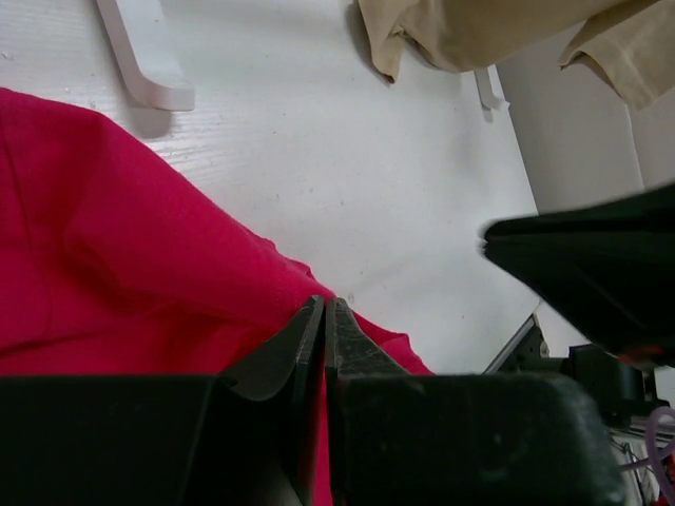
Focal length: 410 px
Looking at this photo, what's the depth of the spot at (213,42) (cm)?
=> 29.4 cm.
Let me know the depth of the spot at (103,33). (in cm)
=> The depth is 24.2 cm.
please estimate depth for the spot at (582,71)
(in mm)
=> I'd estimate 632 mm.
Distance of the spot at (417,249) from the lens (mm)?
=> It's 430 mm away.
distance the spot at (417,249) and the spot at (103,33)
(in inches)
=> Around 12.4 in.
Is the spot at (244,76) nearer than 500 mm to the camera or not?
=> Yes.
